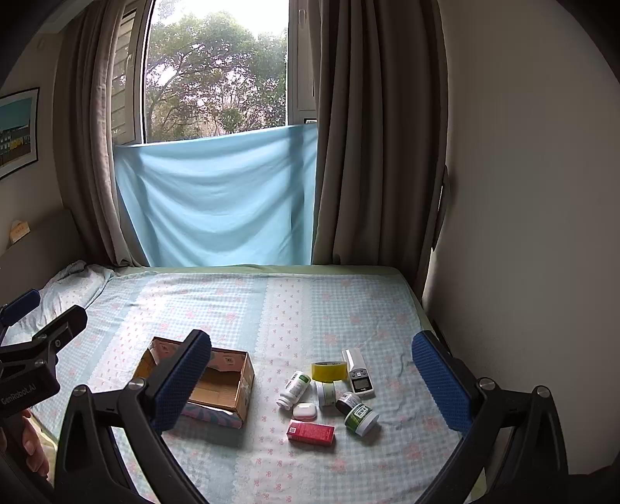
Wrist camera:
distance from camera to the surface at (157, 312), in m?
I'd say 0.808 m.
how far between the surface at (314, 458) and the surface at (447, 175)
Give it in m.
approx 1.046 m
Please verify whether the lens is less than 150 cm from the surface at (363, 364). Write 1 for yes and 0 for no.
1
